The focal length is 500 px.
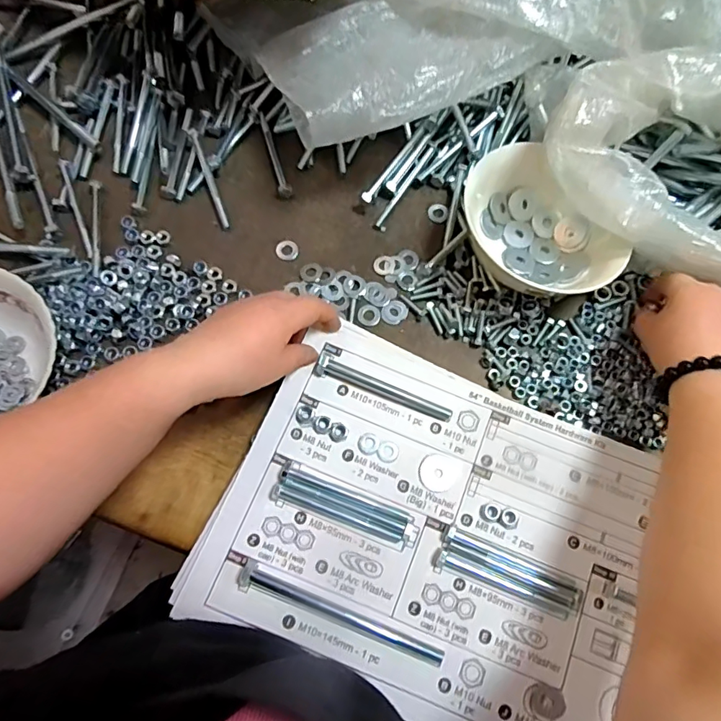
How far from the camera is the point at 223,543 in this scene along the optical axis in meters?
0.356

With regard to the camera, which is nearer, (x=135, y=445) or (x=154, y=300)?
(x=135, y=445)

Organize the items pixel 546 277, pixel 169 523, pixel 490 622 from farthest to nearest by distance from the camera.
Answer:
pixel 546 277
pixel 169 523
pixel 490 622

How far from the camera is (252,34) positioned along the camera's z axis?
0.480 m

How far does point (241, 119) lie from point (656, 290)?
409 mm

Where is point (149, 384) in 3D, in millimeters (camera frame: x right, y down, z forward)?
(-124, 15, 301)

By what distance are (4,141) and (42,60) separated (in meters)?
0.108

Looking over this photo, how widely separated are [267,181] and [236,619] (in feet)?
1.240

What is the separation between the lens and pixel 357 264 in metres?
0.456

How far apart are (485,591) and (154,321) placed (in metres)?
0.343

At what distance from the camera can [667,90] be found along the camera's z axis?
36.7 centimetres

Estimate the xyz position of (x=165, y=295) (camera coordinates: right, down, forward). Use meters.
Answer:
(-0.166, -0.054, 0.439)

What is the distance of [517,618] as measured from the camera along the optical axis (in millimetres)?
341

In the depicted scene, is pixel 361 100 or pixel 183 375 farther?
pixel 361 100

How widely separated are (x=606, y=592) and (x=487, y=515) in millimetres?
100

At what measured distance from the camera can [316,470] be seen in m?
0.375

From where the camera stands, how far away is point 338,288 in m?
0.444

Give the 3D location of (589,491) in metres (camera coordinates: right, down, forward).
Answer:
(0.176, 0.102, 0.369)

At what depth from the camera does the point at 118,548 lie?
1032mm

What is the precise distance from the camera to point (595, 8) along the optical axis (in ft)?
1.342

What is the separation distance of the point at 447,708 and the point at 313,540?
0.145 meters

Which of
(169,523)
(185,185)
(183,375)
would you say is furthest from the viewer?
(185,185)

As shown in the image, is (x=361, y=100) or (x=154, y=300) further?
(x=154, y=300)
